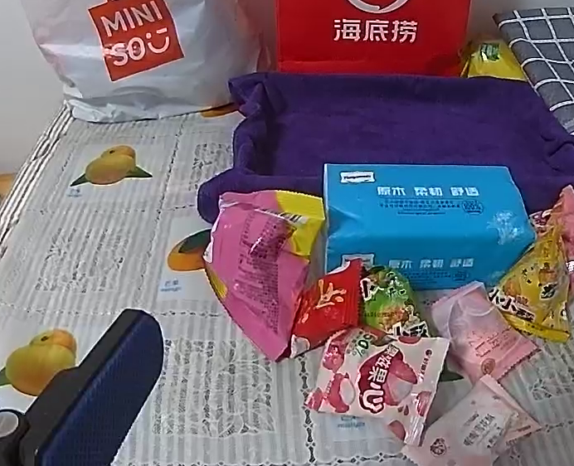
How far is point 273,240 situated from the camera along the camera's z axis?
0.339 m

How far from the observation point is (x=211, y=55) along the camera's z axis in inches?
20.91

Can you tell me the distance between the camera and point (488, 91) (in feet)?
1.841

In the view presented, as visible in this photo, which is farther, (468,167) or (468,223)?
(468,167)

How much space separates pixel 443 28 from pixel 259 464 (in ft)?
1.608

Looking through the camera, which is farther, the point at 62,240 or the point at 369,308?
the point at 62,240

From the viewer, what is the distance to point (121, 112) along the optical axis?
56.9 centimetres

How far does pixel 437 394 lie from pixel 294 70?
40.9cm

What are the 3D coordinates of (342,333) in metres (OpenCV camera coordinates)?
(0.034, 0.064, 0.318)

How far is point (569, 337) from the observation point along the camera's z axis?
334mm

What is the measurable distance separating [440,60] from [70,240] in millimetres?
453

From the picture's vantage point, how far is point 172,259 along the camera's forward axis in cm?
41.3

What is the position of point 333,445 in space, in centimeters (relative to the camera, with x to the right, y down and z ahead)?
(2.4, 13.0, 29.1)

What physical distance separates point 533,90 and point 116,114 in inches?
19.60

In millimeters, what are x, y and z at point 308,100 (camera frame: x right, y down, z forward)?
(24, -152, 576)

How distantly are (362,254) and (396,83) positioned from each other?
0.962ft

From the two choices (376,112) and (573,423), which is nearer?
(573,423)

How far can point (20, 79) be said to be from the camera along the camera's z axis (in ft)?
2.285

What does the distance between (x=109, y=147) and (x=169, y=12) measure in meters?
0.159

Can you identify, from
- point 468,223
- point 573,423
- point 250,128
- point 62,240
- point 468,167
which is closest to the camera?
point 573,423

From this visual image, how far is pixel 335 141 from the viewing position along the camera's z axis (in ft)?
1.731

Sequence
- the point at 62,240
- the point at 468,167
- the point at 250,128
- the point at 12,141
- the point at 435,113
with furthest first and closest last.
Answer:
the point at 12,141, the point at 435,113, the point at 250,128, the point at 62,240, the point at 468,167

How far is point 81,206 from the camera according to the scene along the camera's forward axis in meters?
0.467
